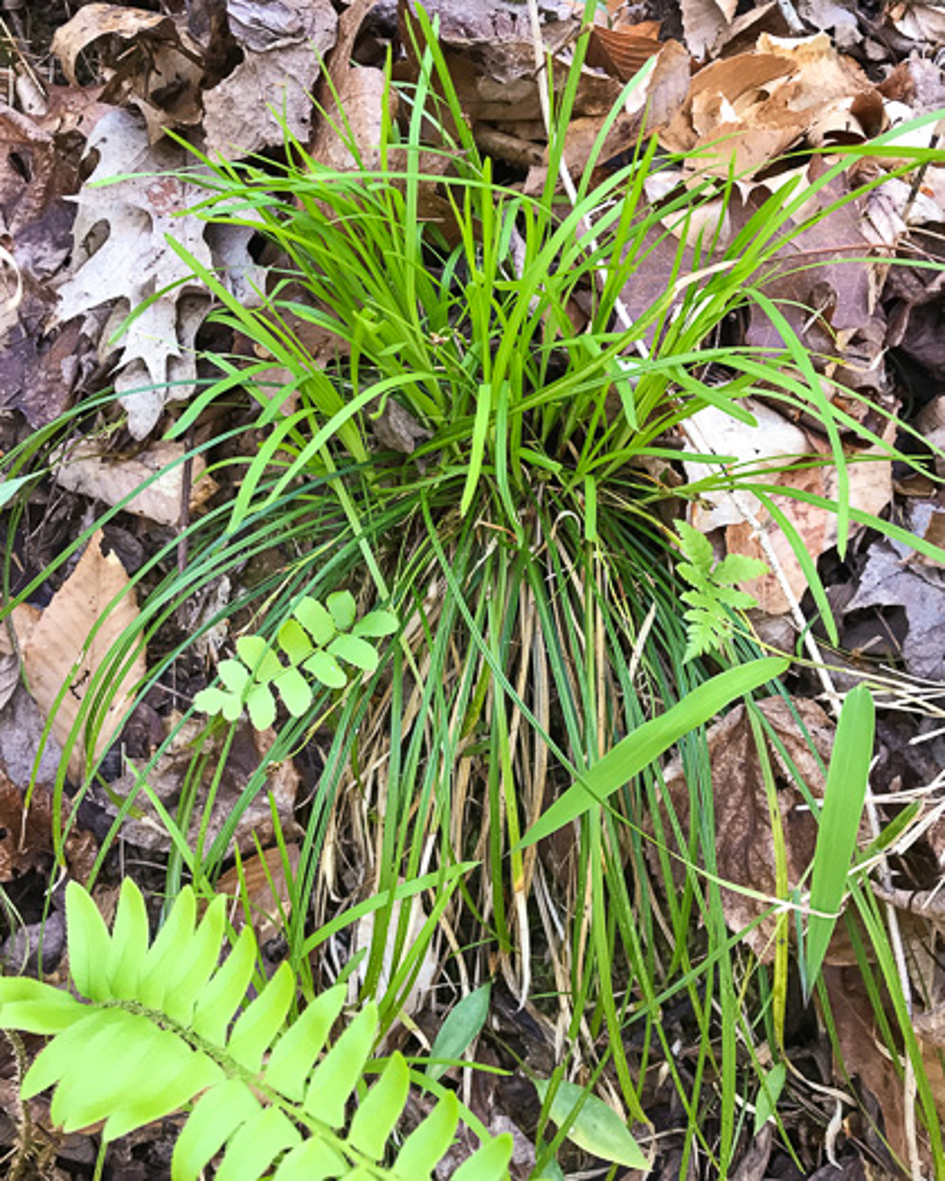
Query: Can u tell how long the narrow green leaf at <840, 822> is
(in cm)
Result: 10.5
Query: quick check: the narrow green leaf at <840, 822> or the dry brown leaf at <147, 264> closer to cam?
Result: narrow green leaf
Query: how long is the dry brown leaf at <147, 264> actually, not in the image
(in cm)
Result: 15.3
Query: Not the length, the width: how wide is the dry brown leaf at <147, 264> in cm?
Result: 9.3
